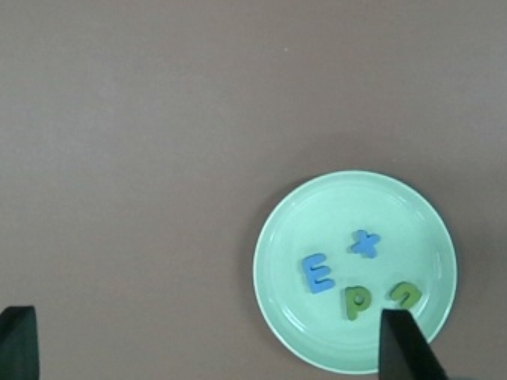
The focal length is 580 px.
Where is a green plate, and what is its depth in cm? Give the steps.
Position in the image: (354, 247)
Edges: (266, 320), (440, 219)
Size in the image = √((440 - 266)² + (320 - 219)²) = 201 px
Physical size ≈ 20.0 cm
Depth = focal length · physical size / size in the image = 580 · 20.0 / 201 = 57.7 cm
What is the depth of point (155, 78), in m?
0.618
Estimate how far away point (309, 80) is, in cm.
61.1
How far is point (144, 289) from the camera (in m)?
0.608
